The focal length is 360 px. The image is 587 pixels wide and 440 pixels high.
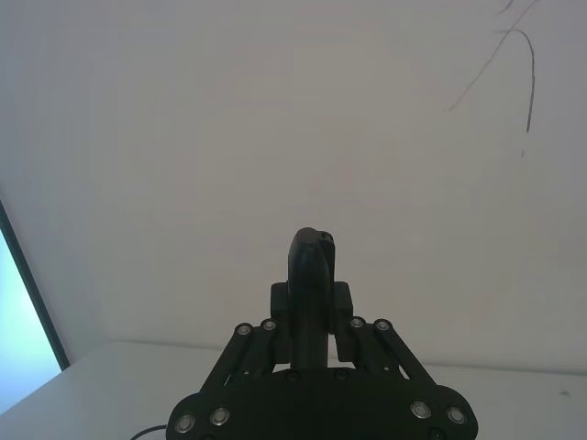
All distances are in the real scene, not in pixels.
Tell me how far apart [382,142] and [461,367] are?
1.069 ft

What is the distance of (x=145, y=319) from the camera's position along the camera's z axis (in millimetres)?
684

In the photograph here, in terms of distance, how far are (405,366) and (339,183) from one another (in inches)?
14.09

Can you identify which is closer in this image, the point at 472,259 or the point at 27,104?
the point at 472,259

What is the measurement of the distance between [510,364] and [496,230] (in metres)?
0.19

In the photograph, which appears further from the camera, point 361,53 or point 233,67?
point 233,67

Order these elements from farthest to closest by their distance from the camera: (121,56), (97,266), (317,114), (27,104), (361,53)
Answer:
(97,266) → (27,104) → (121,56) → (317,114) → (361,53)

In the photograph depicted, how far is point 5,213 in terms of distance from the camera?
0.70 meters

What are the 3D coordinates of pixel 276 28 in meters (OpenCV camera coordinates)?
(-0.021, -0.225, 0.422)

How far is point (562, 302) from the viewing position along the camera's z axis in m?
0.43

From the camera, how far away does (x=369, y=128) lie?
0.43 metres

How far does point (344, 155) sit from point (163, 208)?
11.93 inches

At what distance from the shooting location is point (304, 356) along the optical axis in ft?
0.50

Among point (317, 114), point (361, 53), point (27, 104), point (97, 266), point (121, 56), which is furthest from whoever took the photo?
point (97, 266)

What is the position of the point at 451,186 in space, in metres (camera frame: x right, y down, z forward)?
(0.186, -0.040, 0.425)

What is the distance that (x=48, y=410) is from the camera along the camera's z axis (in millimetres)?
587

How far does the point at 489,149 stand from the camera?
0.40 metres

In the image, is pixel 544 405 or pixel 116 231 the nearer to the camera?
pixel 544 405

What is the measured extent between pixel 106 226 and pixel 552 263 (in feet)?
2.18

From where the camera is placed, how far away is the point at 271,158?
0.48 meters

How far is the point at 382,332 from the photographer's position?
14.1 cm

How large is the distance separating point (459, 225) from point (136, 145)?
470mm

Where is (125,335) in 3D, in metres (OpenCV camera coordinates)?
(-0.341, 0.234, 0.724)
